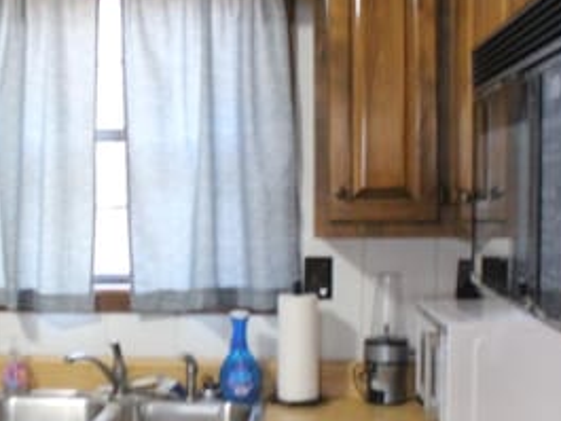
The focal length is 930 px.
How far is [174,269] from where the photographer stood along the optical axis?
2.65m

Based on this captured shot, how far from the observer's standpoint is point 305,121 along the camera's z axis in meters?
2.72

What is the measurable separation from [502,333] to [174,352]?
999 mm

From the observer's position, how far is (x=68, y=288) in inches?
104

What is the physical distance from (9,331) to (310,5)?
130 cm

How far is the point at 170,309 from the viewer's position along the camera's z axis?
2657 millimetres

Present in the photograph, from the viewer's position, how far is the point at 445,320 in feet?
7.16

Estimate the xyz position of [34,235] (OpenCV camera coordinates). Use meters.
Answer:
(-0.71, 0.07, 2.64)

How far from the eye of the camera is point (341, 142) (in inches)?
95.6

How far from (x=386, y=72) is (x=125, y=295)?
965 millimetres

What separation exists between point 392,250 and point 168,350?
712 millimetres

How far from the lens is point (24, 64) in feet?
8.59

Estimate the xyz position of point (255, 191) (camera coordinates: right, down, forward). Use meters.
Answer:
(-0.07, -0.05, 2.66)

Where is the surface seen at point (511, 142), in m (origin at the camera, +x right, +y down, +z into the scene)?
(0.34, -0.10, 1.47)

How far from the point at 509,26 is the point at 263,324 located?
1.47 m

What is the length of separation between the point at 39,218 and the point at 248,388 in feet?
2.54

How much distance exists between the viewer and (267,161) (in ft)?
8.72

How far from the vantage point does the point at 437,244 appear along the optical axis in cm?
275
